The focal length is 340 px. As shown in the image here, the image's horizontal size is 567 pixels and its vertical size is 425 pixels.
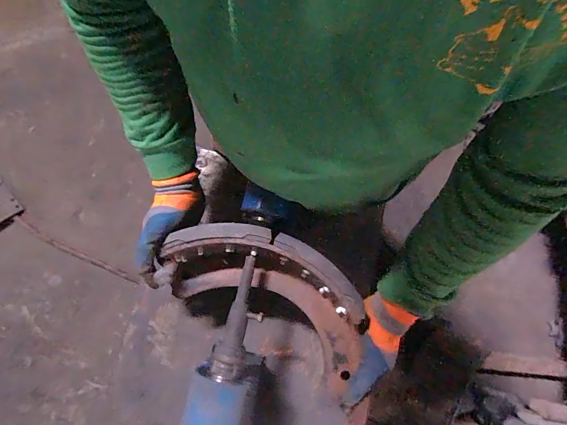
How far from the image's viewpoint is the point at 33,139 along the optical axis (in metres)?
1.39

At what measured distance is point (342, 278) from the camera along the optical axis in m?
0.44

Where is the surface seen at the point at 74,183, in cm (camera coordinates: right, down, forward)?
(-81.2, -11.1, 134.1)

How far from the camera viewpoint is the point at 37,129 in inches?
54.88

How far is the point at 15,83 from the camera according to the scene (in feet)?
4.61

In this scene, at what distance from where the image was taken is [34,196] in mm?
1333

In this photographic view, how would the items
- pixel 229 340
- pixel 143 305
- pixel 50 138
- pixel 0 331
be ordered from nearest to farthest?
pixel 229 340 < pixel 143 305 < pixel 0 331 < pixel 50 138

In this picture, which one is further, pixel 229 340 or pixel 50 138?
pixel 50 138

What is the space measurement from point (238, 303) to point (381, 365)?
0.21 m

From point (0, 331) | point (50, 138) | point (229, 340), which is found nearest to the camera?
point (229, 340)

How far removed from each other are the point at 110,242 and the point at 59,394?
55.3cm

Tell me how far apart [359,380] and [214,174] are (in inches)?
17.26

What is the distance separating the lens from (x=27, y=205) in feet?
4.34

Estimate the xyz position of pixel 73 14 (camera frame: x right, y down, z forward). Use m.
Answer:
(-0.212, -0.200, 0.348)

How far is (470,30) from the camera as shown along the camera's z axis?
0.18 metres

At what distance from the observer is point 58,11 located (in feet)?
4.88

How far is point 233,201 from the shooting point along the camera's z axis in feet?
2.23

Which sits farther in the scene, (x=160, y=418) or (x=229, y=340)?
(x=160, y=418)

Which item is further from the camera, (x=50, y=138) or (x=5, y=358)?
(x=50, y=138)

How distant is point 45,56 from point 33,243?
784 millimetres

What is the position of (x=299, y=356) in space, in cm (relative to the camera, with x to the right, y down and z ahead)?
(2.8, 24.9, 59.4)

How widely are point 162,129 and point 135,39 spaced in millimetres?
101

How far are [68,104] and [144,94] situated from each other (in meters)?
1.27
